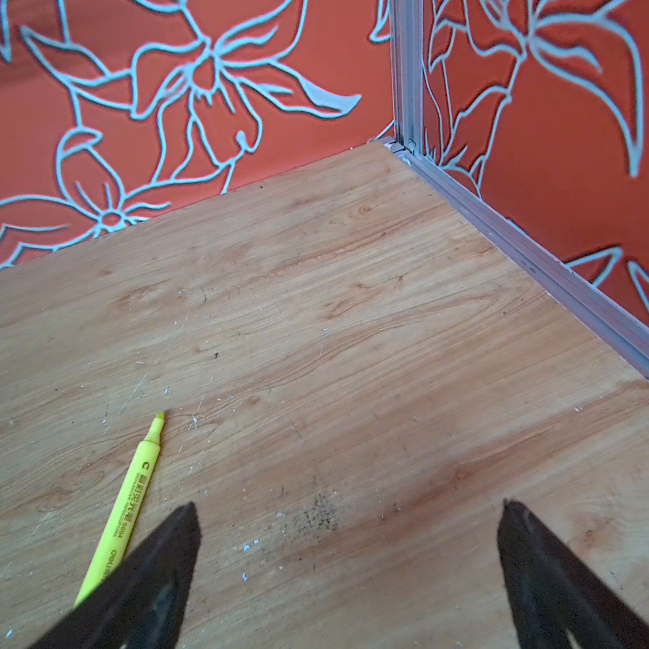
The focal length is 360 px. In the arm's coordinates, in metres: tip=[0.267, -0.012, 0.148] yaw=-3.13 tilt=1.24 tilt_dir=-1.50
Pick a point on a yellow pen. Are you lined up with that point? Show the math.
Yellow pen: pixel (110, 548)
Where the gripper would land if it went straight down: (393, 607)
Offset right in the image ≈ -0.167 m
Offset up in the image ≈ 0.031 m
Image right, in the arm's axes = (cos(yaw), sin(yaw)) = (cos(-3.13), sin(-3.13)) = (-1.000, -0.012)
Image up, in the arm's axes = (-sin(yaw), cos(yaw)) = (0.012, -1.000)
Move = offset right · image right + offset up · image up = -0.167 · (-1.000, -0.012) + 0.031 · (0.012, -1.000) = (0.167, -0.029) m
Goal = tip + move = (0.267, -0.012) + (0.167, -0.029) = (0.434, -0.041) m
Distance to move = √(0.167² + (-0.029)²) = 0.169 m
Lined up (within 0.02 m)? 0.169 ≥ 0.02, so no
